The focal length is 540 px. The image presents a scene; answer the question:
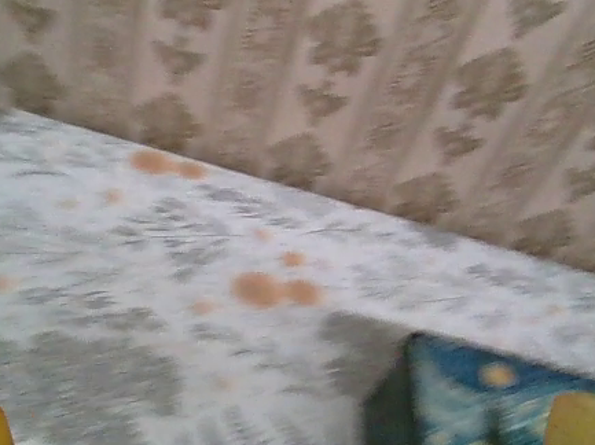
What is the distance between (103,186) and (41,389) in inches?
8.30

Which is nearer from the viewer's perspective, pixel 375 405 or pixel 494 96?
pixel 375 405

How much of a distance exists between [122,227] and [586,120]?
1.437 ft

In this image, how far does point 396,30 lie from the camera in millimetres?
477

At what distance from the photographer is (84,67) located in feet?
1.691

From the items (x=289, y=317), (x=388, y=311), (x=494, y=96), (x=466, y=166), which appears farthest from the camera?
(x=466, y=166)

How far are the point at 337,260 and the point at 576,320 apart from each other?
0.819 ft

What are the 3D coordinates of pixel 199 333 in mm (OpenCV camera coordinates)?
(-73, 82, 395)

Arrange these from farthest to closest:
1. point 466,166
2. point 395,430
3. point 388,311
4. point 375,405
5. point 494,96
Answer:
point 466,166 > point 494,96 > point 388,311 > point 375,405 > point 395,430

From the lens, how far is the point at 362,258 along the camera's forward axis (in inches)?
20.30

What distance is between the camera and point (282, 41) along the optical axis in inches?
19.23

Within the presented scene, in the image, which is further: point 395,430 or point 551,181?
point 551,181

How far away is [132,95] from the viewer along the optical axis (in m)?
0.530

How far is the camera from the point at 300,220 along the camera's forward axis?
53.0 centimetres

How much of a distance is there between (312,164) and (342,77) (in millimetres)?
100

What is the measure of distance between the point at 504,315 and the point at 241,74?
13.35 inches

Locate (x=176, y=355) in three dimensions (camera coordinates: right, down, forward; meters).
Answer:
(-0.086, 0.094, 0.374)

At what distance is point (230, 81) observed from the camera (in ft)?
1.692

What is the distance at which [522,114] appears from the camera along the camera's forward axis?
1.702ft

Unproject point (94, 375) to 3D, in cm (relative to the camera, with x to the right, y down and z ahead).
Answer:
(-13.4, 10.1, 34.3)

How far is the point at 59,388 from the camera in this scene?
1.082 ft

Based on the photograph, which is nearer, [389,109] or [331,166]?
[389,109]

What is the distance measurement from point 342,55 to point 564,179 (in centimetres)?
26.4
